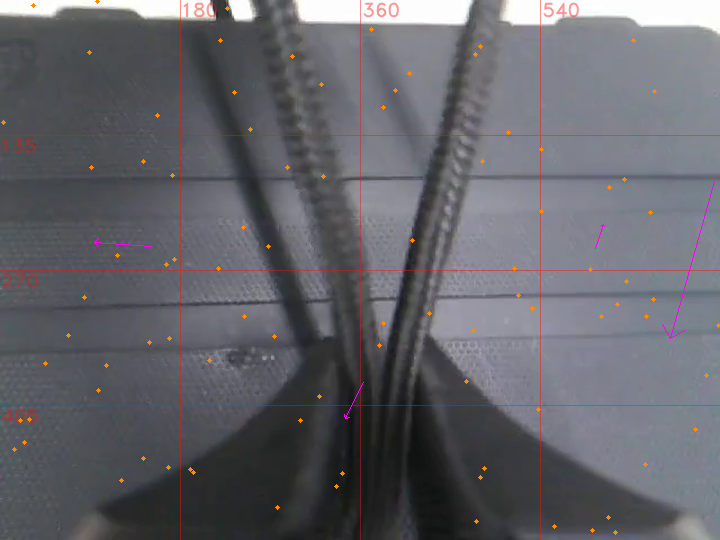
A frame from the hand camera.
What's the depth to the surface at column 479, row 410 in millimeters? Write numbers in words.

eighty-four millimetres

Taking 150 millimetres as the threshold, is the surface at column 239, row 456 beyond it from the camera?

no

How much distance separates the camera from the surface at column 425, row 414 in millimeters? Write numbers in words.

eighty-nine millimetres

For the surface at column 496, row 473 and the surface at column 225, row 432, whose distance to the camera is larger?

the surface at column 225, row 432

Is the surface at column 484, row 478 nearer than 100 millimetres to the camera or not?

yes

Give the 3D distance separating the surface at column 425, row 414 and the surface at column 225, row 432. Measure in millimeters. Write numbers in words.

one hundred fifteen millimetres

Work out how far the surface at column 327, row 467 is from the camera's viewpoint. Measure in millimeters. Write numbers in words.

seventy-eight millimetres

